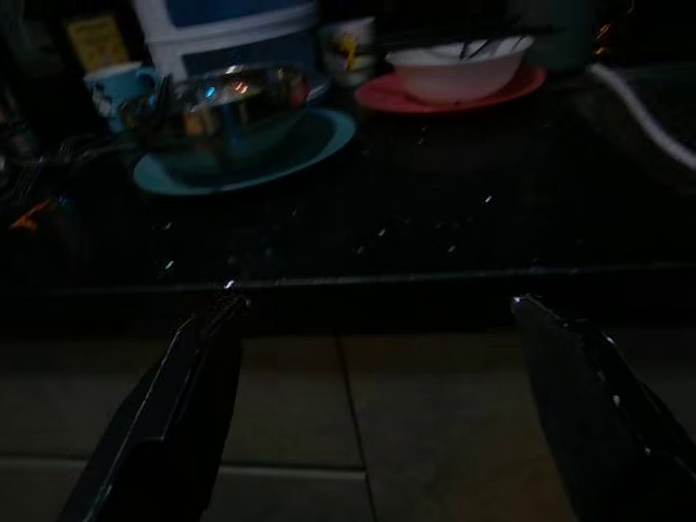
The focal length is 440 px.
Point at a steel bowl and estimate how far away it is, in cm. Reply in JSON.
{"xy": [189, 133], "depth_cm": 35.9}
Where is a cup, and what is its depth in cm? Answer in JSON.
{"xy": [346, 40], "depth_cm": 64.2}
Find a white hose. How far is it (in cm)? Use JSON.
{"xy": [666, 146], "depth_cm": 35.4}
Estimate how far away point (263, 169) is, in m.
0.400
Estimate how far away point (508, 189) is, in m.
0.322
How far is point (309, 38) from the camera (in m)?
0.593
